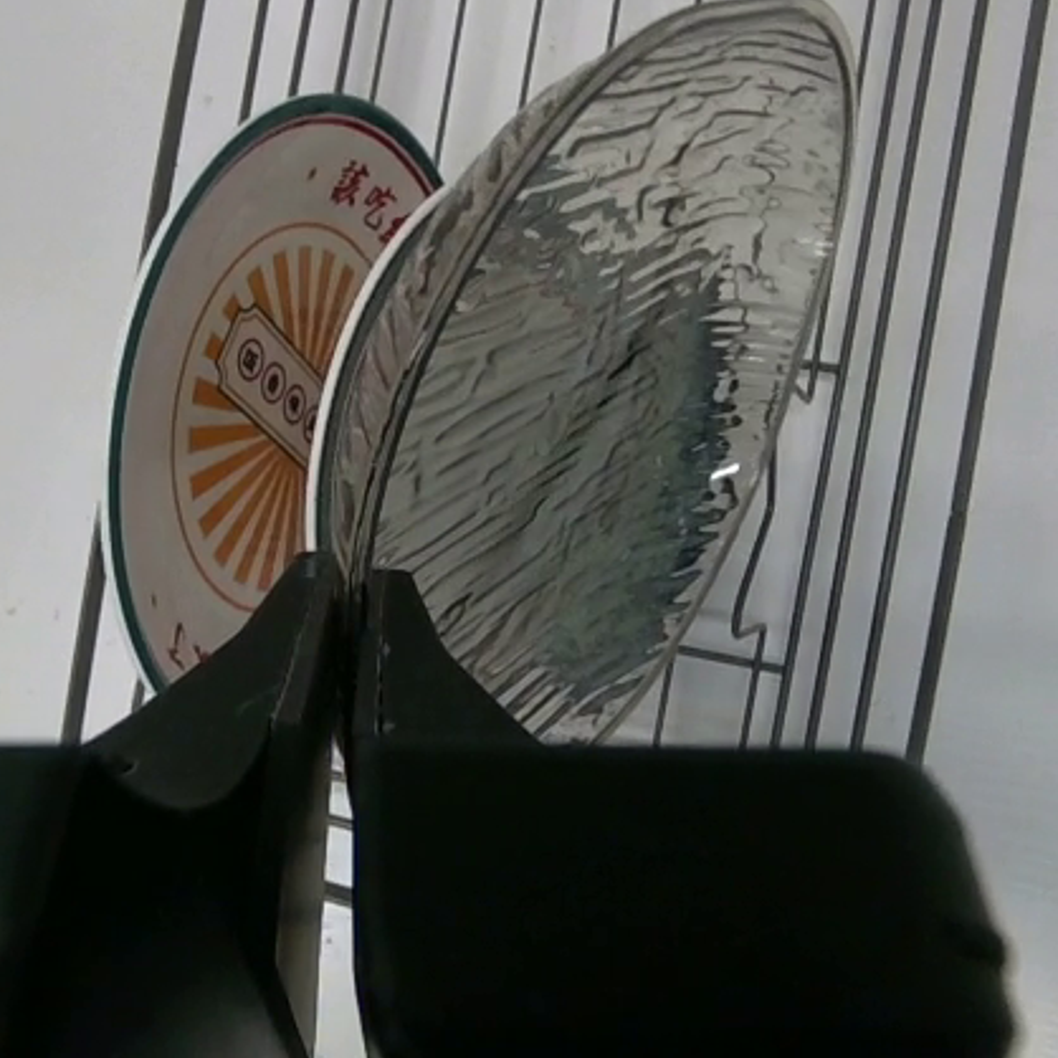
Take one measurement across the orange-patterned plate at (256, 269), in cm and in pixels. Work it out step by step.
Actual span ≈ 15.8 cm
Edges: (134, 643), (337, 97)
Span in the image = √((337 − 134)² + (643 − 97)²) = 583 px
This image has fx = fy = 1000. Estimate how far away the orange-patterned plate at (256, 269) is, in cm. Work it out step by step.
Distance from the camera = focal length × actual span / span in the image = 1000 × 15.8 / 583 = 27.1 cm
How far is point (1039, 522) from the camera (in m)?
0.36
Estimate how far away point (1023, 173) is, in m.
0.36
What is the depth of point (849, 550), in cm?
37.2
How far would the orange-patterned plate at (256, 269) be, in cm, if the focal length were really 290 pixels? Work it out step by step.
Distance from the camera = focal length × actual span / span in the image = 290 × 15.8 / 583 = 7.9 cm
